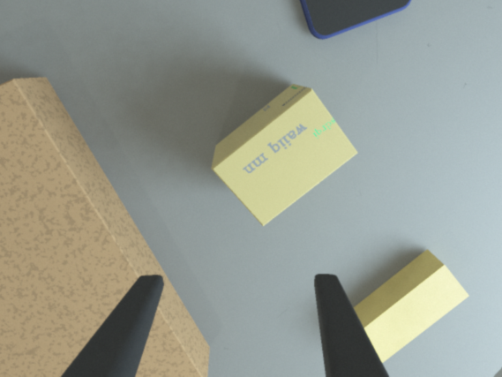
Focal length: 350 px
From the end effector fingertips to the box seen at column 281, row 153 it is 3.8 inches.
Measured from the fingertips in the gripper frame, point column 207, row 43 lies 1.3 inches left, 1.8 inches up and 6.4 inches forward.
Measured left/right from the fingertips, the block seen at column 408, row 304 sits 4.6 inches right.
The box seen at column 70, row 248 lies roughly 6.4 inches from the fingertips.
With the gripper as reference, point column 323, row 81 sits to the right.
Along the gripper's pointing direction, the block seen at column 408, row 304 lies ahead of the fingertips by 4.5 inches.
